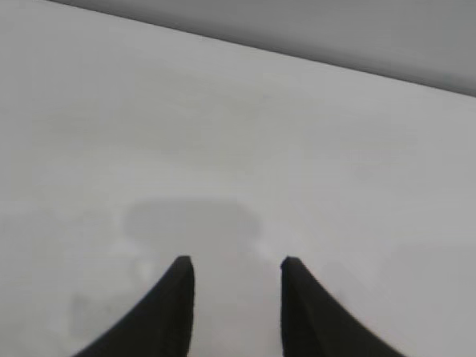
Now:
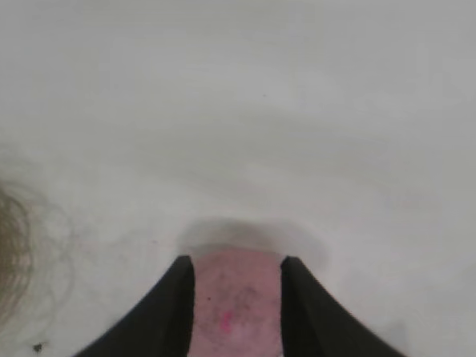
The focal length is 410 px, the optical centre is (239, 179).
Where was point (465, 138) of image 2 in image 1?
[417, 295]
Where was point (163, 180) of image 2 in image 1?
hidden
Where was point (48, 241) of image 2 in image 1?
out of view
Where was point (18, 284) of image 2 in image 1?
out of view
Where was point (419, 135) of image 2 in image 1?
[376, 293]
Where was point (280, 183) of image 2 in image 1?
[246, 346]
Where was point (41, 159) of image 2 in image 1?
out of view
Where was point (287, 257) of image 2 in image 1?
on the gripper
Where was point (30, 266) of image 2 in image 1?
out of view
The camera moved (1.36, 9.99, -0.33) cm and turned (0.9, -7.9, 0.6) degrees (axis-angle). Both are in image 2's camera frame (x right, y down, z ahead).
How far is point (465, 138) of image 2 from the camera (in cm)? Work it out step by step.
In image 1: (417, 295)
Lens distortion: small
Without the rotation = (417, 295) rotated by (-0.9, 7.9, -0.6) degrees = (491, 309)
Parallax in y = 309 - 138 = 171 px
Pixels from centre = 309 - 179 = 130 px
Depth = (focal length * move down - pixels from centre * move ahead) / parallax = (410 * 9.99 - 130 * (-0.33)) / 171 = (4095.9 - (-42.9)) / 171 = 4138.8 / 171 = 24.2 cm
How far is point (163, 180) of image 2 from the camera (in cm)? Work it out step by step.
In image 1: hidden, so can't triangulate
Estimated depth: about 24.7 cm
